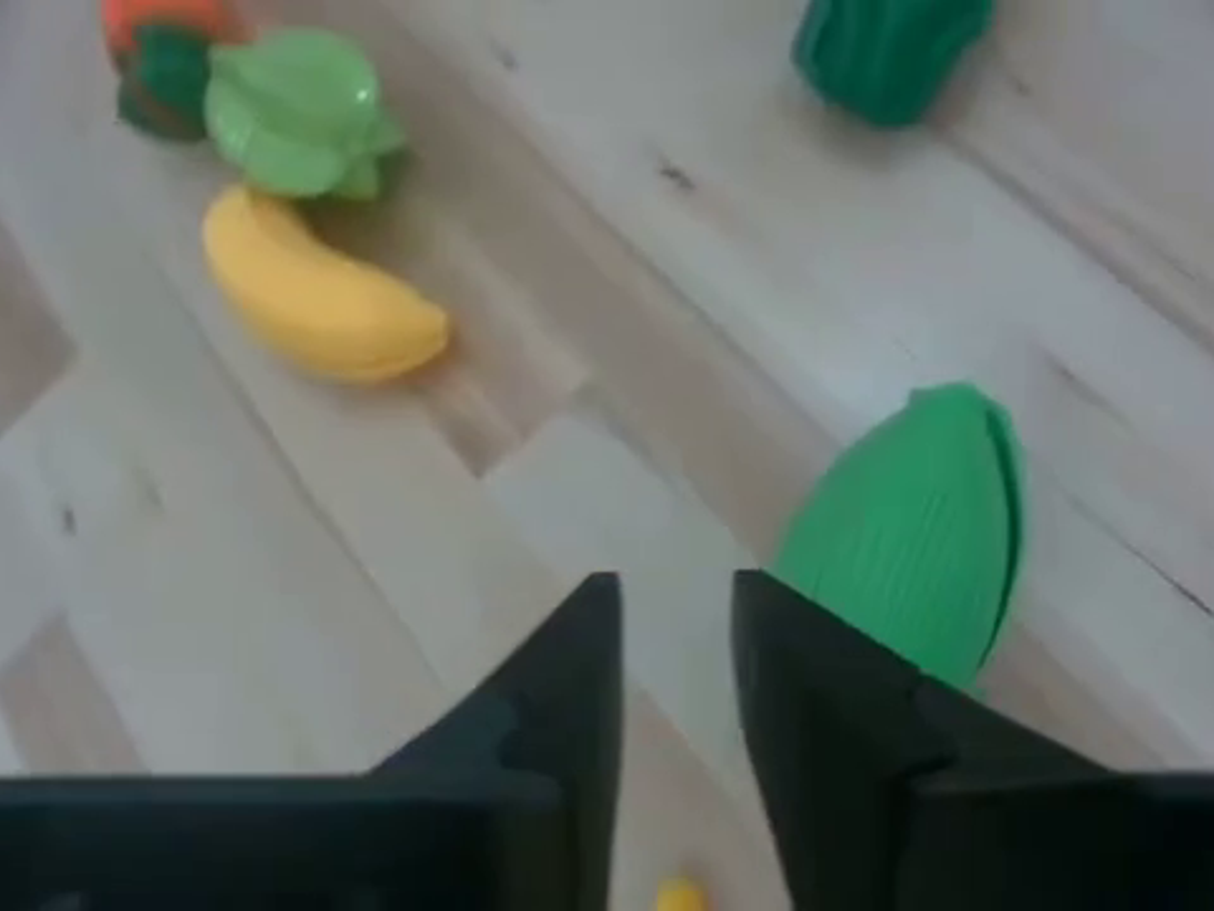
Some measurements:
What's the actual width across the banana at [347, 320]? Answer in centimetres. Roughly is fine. 3 cm.
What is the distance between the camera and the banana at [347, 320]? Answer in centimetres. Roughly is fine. 23 cm.
